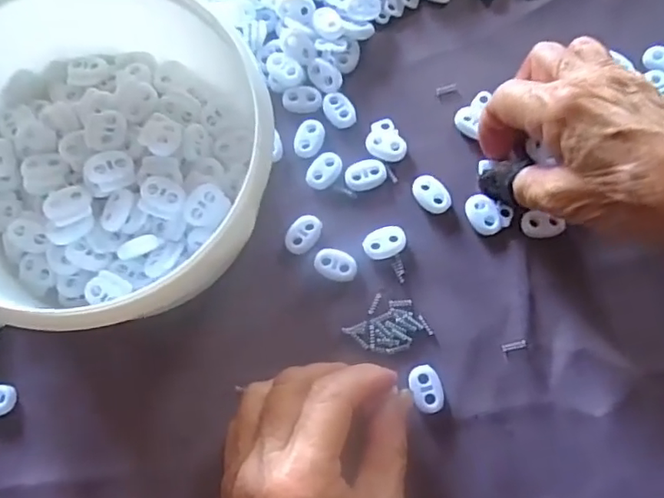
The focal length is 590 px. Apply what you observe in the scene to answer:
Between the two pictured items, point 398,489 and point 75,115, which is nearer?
point 398,489

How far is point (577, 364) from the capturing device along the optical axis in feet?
0.95

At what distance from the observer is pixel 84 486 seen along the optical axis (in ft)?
0.92

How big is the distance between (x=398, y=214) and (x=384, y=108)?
0.211 feet

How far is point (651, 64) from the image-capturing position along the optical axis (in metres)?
0.33

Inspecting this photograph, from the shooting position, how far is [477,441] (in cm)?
27.8

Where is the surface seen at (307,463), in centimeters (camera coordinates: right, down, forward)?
(-0.9, 8.2, 22.4)

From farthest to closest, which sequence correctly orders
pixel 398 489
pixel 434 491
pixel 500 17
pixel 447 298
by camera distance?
pixel 500 17
pixel 447 298
pixel 434 491
pixel 398 489

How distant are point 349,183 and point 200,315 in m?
0.11

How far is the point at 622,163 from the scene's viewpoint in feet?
0.77

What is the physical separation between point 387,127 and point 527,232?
9.6 centimetres

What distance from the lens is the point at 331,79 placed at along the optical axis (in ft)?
1.08

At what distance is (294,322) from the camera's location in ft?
0.99

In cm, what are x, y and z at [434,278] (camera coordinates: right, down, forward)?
(5.3, 1.6, 30.5)

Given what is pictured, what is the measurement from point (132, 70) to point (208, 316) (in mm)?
136

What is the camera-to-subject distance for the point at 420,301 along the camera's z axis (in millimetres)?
302

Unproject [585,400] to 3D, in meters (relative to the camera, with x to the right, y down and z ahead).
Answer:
(0.123, 0.074, 0.283)

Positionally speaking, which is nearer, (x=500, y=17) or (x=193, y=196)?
(x=193, y=196)

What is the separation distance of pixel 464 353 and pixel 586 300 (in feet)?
0.23

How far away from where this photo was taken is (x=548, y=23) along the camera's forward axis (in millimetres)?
346

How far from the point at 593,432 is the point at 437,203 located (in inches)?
5.36

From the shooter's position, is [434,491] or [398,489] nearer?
[398,489]

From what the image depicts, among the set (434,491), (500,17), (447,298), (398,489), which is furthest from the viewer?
(500,17)
